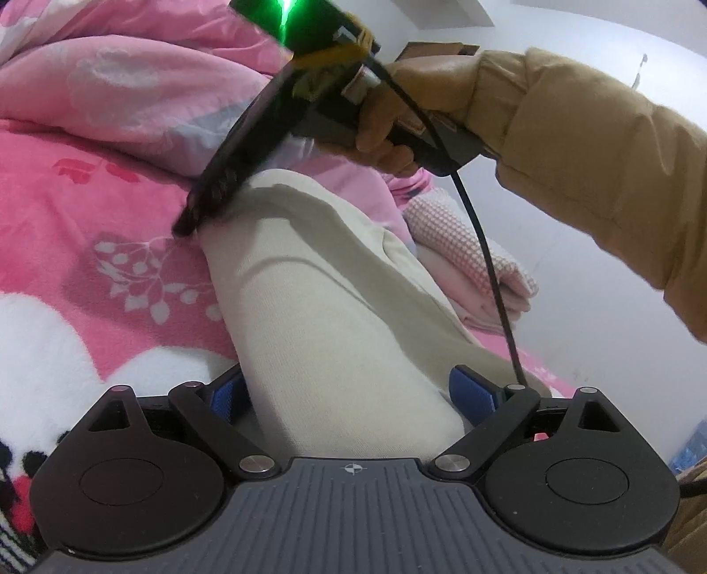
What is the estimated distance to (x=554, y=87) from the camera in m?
0.145

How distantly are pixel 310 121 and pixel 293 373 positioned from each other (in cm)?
13.3

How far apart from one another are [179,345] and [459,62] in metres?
0.226

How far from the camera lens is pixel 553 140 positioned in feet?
0.528

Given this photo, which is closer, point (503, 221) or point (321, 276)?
point (321, 276)

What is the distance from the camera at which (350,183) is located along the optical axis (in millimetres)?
474

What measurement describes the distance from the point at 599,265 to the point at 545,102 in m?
1.372

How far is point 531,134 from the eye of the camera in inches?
6.66

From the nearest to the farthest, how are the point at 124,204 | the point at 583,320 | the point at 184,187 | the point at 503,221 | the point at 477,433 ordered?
the point at 477,433
the point at 124,204
the point at 184,187
the point at 583,320
the point at 503,221

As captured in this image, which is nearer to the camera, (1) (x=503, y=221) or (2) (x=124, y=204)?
(2) (x=124, y=204)

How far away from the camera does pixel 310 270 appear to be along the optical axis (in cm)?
15.2

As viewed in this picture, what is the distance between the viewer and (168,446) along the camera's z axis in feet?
0.200

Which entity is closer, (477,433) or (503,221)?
(477,433)

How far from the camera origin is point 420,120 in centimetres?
17.5

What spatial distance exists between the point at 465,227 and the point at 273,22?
0.567 metres

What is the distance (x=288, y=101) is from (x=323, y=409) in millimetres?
139

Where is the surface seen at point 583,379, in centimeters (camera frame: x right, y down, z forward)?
(94.2, 35.4, 110.5)

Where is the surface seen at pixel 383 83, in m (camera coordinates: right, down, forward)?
(0.016, -0.116, 0.157)

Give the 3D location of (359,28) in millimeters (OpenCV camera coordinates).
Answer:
(2, -117, 112)

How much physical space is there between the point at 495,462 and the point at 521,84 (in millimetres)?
206

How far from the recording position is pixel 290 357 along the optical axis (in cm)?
11.7

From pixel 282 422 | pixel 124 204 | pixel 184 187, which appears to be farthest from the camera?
pixel 184 187

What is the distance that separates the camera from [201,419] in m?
0.076
